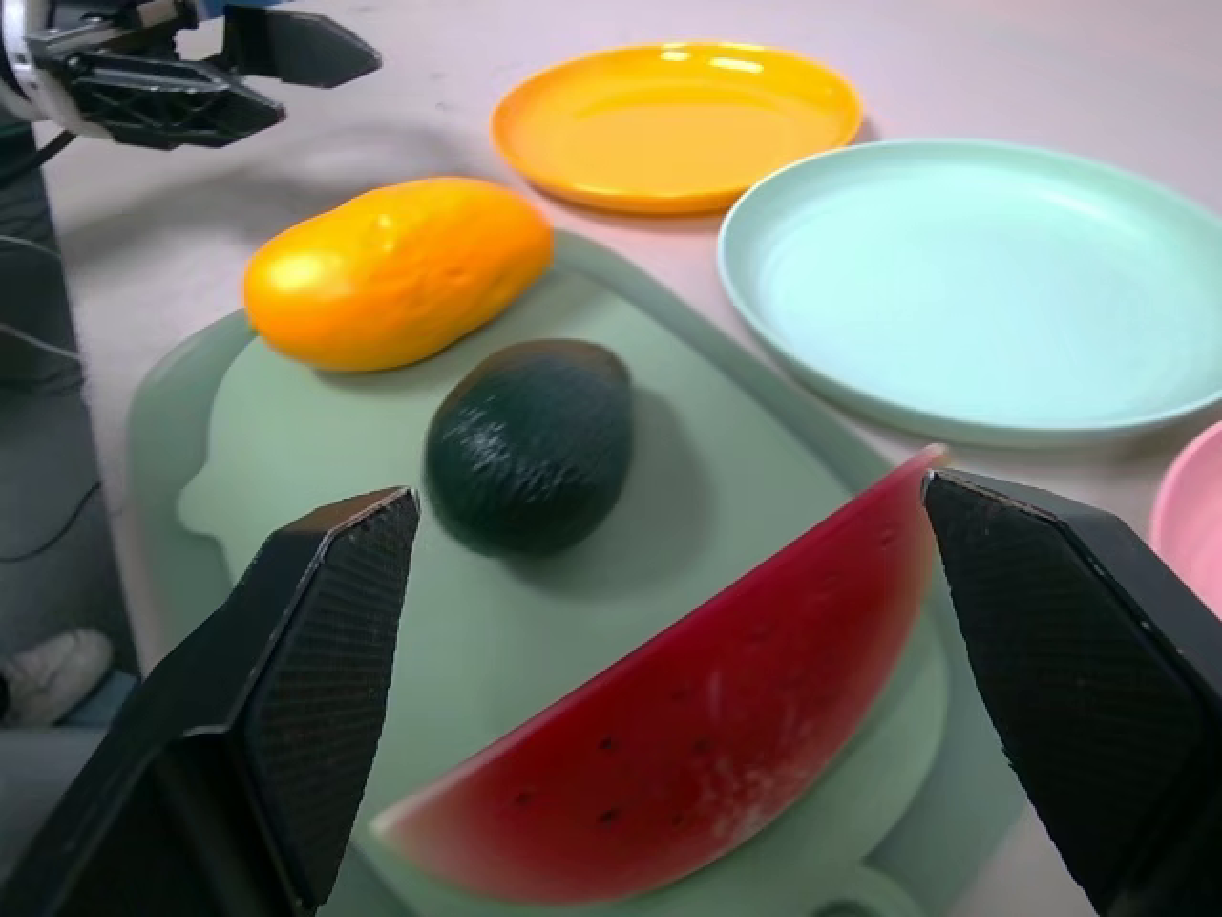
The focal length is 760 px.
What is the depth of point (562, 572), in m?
0.21
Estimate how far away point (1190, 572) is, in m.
0.18
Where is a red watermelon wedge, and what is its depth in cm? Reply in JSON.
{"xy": [680, 749], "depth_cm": 11.9}
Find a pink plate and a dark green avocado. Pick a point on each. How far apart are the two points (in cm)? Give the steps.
Pink plate: at (1186, 526), depth ~ 18.6 cm
Dark green avocado: at (527, 453), depth ~ 19.1 cm
Difference in the image plane ~ 16.6 cm
Depth difference = 19.1 - 18.6 = 0.5 cm
Total distance = sqrt(difference in the image plane**2 + depth difference**2) = sqrt(16.6**2 + 0.5**2) = 16.6 cm
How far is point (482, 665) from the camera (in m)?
0.19
